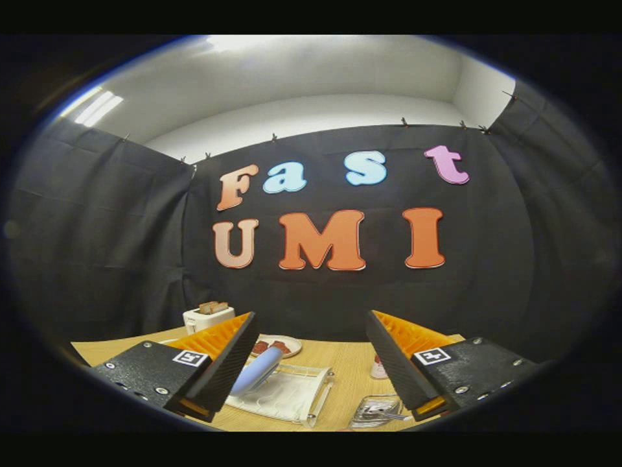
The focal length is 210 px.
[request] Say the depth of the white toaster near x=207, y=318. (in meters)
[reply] 0.574 m
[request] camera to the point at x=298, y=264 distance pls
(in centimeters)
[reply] 81.2 cm
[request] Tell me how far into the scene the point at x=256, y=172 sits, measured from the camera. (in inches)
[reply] 38.7 in
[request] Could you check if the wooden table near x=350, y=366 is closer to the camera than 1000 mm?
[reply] yes
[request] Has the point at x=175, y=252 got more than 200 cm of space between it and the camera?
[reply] no
